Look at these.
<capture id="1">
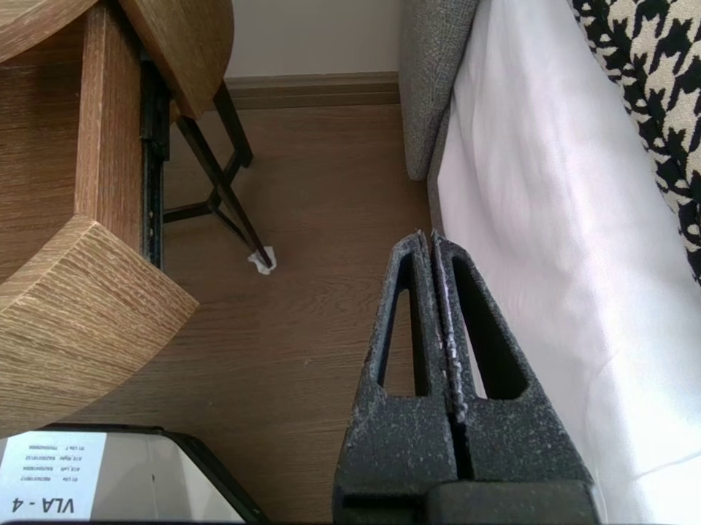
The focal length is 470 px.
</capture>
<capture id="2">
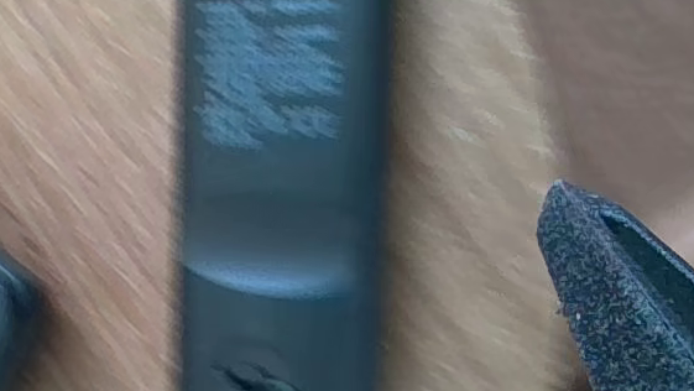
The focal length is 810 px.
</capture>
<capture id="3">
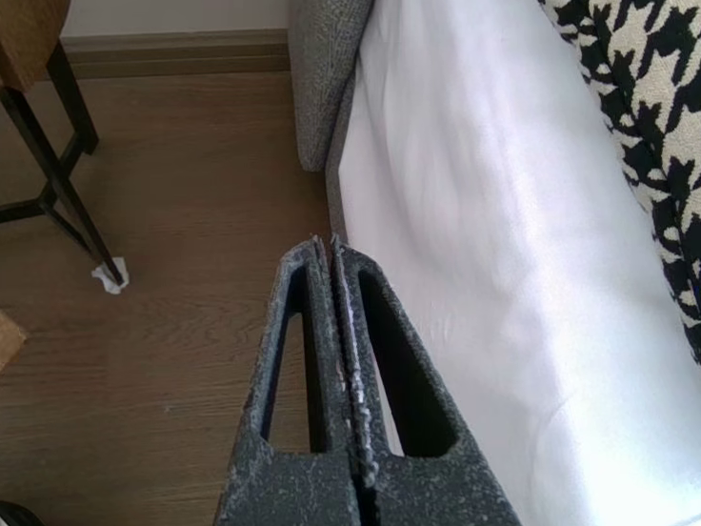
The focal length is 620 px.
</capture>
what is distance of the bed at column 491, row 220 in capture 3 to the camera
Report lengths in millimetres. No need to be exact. The depth at the bed at column 491, row 220 in capture 3 is 296 mm.
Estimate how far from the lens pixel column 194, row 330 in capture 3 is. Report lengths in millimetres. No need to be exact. The distance from the camera to pixel column 194, row 330 in capture 3 comes out to 796 mm.
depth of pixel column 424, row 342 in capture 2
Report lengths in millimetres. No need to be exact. The camera sees pixel column 424, row 342 in capture 2 at a depth of 195 mm.
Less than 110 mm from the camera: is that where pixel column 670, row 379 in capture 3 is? Nope
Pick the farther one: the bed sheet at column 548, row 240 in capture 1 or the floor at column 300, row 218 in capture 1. When the bed sheet at column 548, row 240 in capture 1 and the floor at column 300, row 218 in capture 1 are compared by camera distance, the farther is the floor.
